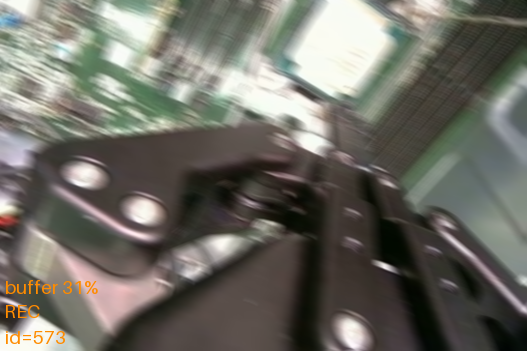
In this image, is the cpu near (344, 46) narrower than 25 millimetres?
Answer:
no
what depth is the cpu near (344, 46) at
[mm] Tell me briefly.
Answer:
In camera coordinates, the cpu near (344, 46) has a depth of 208 millimetres.
